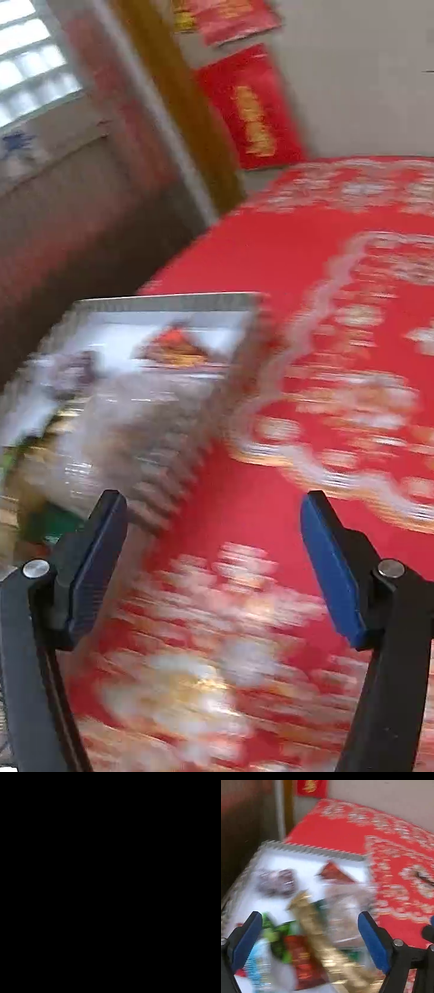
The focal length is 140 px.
The white basket @ [311, 851] from the surface at [325, 868], distance?
A) 2.1 in B) 3.2 in
-> A) 2.1 in
What's the depth of the surface at [325, 868] in this frame?
A) 10.4 in B) 4.9 in
-> A) 10.4 in
How far is the surface at [409, 890] from where the picture was taken?
A) 11.9 in B) 7.5 in
-> A) 11.9 in
In this picture, how far from the camera is the white basket @ [311, 851]?
A) 24.3 in B) 11.3 in
-> B) 11.3 in
For this image, determine the depth of the surface at [317, 849].
A) 7.2 in B) 11.1 in
-> B) 11.1 in
Is the gap between the camera and the surface at [318, 857] smaller than 9 in?
A) No B) Yes
-> A) No
What is the depth value of the surface at [356, 968]?
A) 5.1 in B) 22.7 in C) 47.9 in D) 10.7 in
-> A) 5.1 in
Find the depth of the surface at [345, 911].
A) 7.3 in B) 12.7 in
-> A) 7.3 in
